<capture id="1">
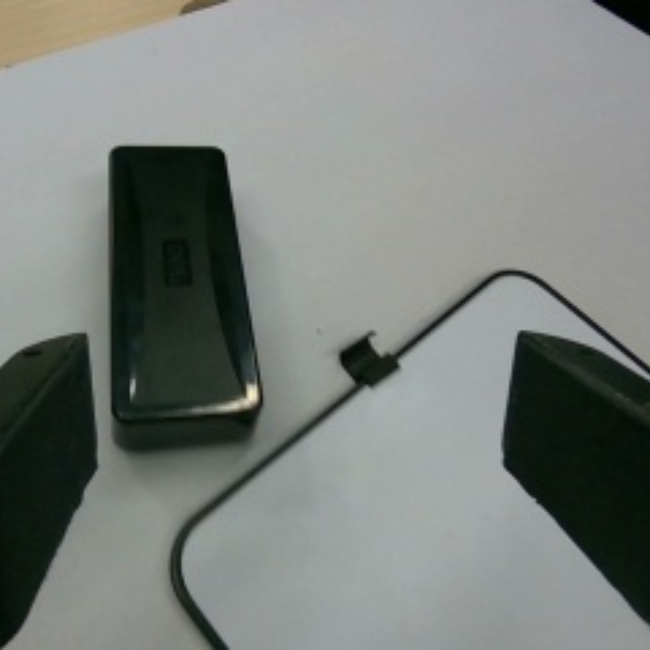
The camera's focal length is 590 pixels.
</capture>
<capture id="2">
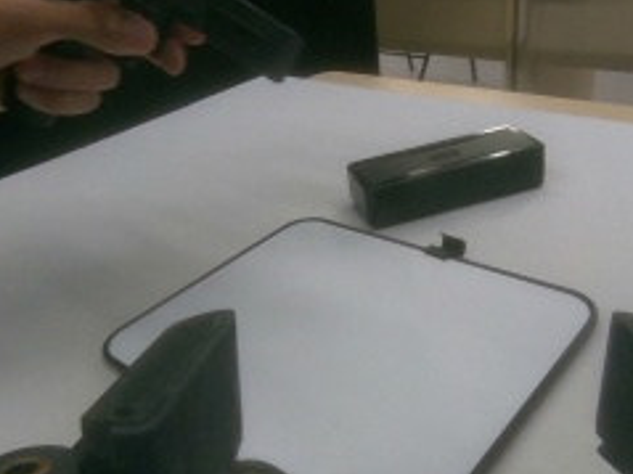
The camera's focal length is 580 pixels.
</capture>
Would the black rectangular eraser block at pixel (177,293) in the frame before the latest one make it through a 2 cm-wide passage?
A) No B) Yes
A
